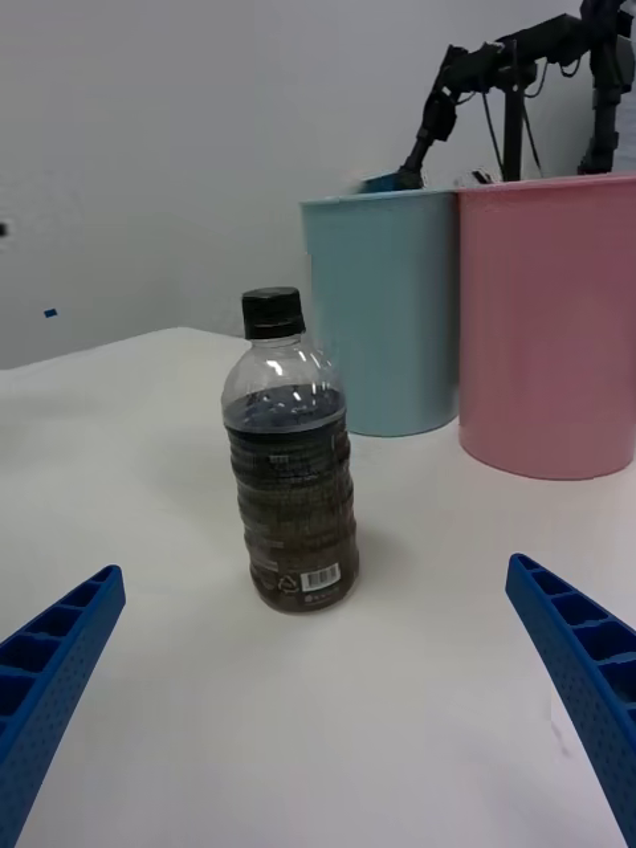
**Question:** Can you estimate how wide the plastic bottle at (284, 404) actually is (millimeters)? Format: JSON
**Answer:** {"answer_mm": 64}

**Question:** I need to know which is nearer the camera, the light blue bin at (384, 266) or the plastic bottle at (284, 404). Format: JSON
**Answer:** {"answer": "plastic bottle"}

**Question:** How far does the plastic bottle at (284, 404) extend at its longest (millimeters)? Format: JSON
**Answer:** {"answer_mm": 182}

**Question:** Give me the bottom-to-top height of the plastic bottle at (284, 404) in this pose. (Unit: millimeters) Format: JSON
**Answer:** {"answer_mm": 180}

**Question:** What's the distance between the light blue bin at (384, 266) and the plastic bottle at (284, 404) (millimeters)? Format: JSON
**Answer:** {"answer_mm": 237}

